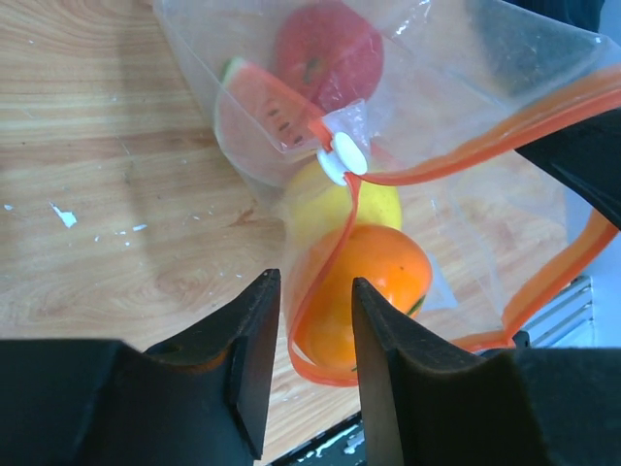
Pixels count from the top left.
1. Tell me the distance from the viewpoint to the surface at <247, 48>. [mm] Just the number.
284
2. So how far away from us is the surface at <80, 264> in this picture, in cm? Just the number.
23.4
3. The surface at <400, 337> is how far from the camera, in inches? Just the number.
3.4
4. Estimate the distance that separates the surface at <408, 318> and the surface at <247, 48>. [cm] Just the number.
25.8
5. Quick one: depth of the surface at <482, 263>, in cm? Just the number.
46.0
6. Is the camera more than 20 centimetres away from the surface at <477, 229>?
yes
